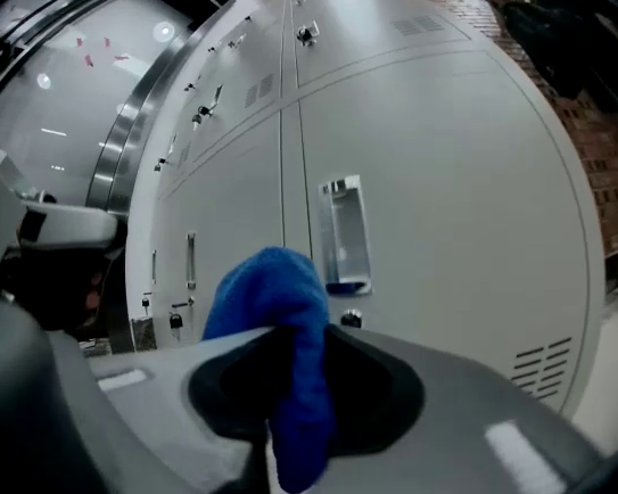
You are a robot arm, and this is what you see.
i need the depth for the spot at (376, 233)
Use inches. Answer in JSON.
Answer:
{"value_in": 5.4}
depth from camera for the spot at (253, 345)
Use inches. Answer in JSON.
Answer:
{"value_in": 2.9}
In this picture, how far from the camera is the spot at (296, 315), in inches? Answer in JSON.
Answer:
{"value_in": 3.9}
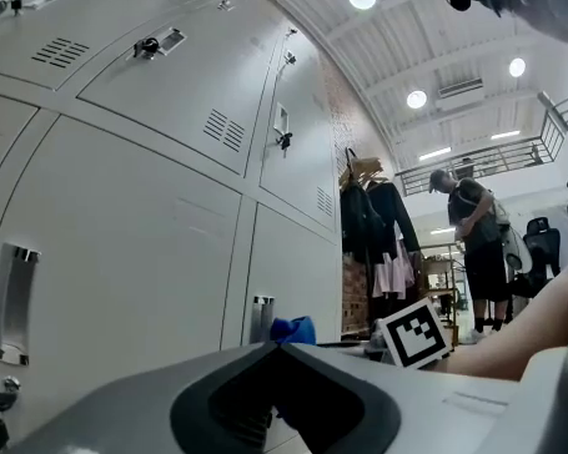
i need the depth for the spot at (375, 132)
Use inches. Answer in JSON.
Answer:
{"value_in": 160.5}
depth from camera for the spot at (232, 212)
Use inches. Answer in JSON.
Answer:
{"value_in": 10.4}
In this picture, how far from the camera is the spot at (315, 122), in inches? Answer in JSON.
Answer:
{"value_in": 22.8}
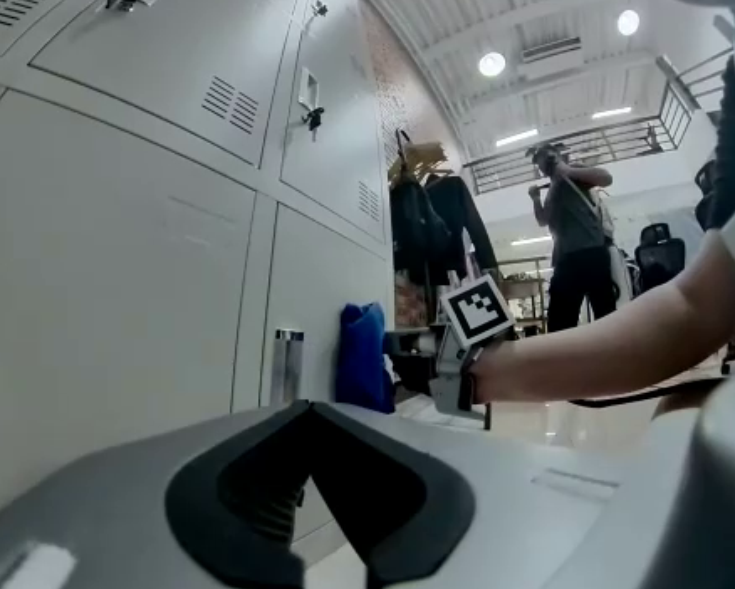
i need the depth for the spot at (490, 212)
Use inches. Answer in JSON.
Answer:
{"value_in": 177.1}
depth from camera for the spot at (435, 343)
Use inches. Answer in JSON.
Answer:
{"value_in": 12.2}
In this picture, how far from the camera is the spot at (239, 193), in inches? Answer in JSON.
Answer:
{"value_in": 8.9}
